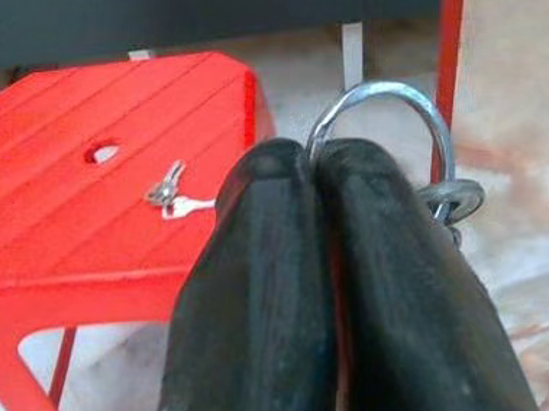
How far away from the viewer does the surface at column 175, row 246 sit?
A. 46 centimetres B. 83 centimetres
A
What's the straight distance from the surface at column 183, row 67 over to the surface at column 519, row 165?
A. 67 centimetres B. 47 centimetres C. 24 centimetres D. 33 centimetres
B
Estimate the distance between the camera and the surface at column 519, row 165.
A. 39 centimetres B. 24 centimetres
B
I'd like to know which is nearer the camera: the surface at column 126, row 291 or the surface at column 183, row 67.
A. the surface at column 126, row 291 B. the surface at column 183, row 67
A
Which is the more faraway one, the surface at column 91, row 274 or the surface at column 22, row 174?
A. the surface at column 22, row 174 B. the surface at column 91, row 274
A
What's the as-the-crow-flies distance from the surface at column 22, row 174 to the surface at column 202, row 183?
A. 37 centimetres B. 18 centimetres C. 9 centimetres D. 4 centimetres
B
